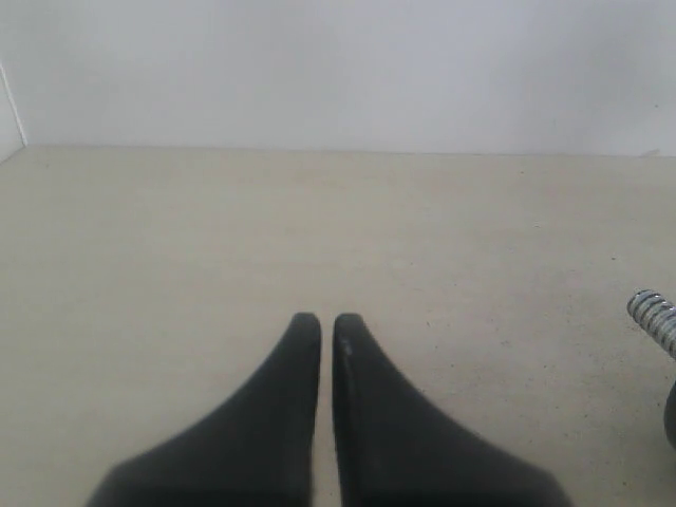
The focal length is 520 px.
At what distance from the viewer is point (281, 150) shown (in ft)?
2.204

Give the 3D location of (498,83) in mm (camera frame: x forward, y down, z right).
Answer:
(601, -168, 186)

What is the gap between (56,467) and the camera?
29.1 centimetres

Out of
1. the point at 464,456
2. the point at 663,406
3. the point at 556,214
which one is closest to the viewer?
the point at 464,456

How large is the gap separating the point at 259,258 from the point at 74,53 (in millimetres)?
374

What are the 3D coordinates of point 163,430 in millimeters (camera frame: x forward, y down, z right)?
(311, 119, -103)

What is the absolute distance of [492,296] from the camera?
0.414 metres

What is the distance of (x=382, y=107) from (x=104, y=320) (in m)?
0.393

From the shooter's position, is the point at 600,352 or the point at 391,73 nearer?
the point at 600,352

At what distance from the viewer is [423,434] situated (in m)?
0.075

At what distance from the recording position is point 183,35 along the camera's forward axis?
1.975 ft

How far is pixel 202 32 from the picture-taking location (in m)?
0.599

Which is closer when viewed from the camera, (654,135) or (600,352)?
(600,352)

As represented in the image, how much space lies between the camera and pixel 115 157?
660 millimetres

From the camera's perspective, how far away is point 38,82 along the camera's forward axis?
2.129 ft

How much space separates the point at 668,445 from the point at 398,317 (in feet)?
0.590

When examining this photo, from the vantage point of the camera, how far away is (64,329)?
0.390m

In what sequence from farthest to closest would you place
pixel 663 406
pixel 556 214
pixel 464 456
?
pixel 556 214 > pixel 663 406 > pixel 464 456

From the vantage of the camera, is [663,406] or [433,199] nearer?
[663,406]

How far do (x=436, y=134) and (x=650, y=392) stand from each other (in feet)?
1.275

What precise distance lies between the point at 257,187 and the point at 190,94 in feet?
0.517

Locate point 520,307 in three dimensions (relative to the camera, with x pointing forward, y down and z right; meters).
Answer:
(0.402, 0.060, 0.142)

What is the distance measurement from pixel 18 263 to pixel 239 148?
0.295 meters
